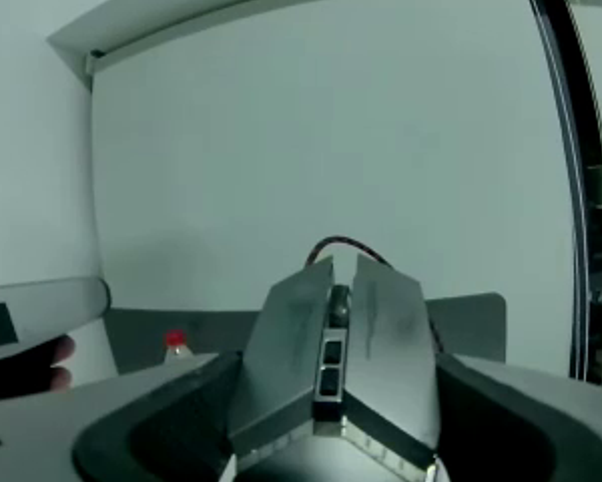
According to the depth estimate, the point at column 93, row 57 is 30.5 in from the camera.
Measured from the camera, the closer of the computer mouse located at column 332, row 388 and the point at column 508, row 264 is the computer mouse located at column 332, row 388.
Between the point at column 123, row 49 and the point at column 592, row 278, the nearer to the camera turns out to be the point at column 592, row 278.
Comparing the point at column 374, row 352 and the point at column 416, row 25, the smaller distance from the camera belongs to the point at column 374, row 352.
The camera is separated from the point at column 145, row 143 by 29.3 in.
